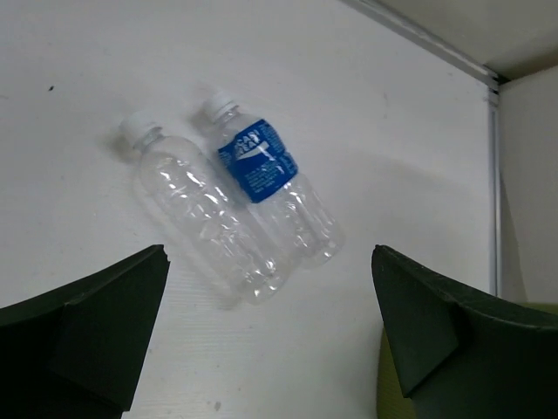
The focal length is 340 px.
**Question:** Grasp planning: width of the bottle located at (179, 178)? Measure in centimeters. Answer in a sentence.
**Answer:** The real width of the bottle located at (179, 178) is roughly 6.6 cm.

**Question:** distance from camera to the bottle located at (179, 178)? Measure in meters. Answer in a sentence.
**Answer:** Relative to the camera, the bottle located at (179, 178) sits at a depth of 0.351 m.

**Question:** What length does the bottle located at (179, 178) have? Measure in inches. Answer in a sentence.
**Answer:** At full length, the bottle located at (179, 178) measures close to 9.2 in.

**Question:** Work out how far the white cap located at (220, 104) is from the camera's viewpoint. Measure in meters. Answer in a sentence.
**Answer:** Relative to the camera, the white cap located at (220, 104) sits at a depth of 0.337 m.

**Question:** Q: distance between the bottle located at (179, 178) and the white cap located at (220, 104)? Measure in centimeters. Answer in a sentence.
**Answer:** The segment joining the bottle located at (179, 178) and the white cap located at (220, 104) has a length of 8.6 cm.

